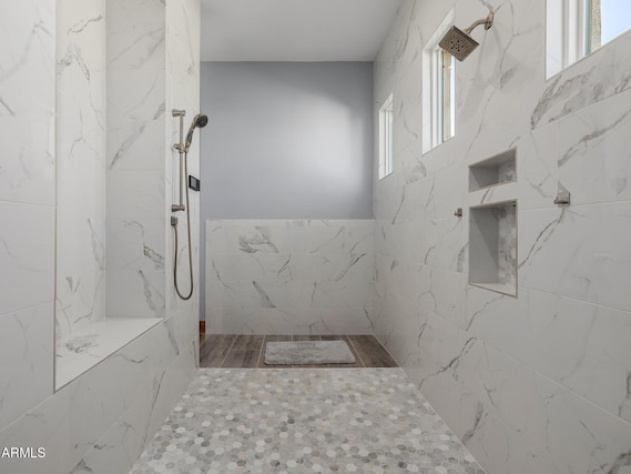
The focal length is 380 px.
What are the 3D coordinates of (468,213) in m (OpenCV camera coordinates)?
(0.69, -0.11, 1.72)

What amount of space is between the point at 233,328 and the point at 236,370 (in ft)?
3.24

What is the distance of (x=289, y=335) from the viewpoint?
3.71m

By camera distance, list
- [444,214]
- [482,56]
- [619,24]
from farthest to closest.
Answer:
[444,214] > [482,56] > [619,24]

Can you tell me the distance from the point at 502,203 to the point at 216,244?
283cm

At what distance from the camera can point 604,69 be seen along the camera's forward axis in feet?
3.12

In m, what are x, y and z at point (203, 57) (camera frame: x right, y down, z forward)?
(-1.09, -1.75, 3.75)

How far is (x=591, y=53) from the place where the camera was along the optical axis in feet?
3.27

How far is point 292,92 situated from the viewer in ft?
12.5

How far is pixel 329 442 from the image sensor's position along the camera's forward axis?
1813 mm

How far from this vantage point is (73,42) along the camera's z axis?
1.77 meters

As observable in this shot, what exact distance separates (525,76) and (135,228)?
1865 mm

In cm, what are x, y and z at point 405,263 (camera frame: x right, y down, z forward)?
(64, 19, 271)

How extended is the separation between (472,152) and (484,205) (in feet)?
0.83

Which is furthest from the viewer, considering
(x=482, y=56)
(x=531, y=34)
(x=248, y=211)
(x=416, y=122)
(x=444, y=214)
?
(x=248, y=211)

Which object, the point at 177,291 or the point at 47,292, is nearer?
the point at 47,292

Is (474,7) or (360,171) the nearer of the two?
(474,7)

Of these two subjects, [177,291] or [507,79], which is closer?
[507,79]

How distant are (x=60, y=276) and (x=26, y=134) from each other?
91 centimetres

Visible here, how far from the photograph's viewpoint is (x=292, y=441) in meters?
1.82

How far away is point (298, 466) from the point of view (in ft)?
5.34

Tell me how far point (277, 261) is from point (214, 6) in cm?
219

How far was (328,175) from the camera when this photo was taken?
3.83m
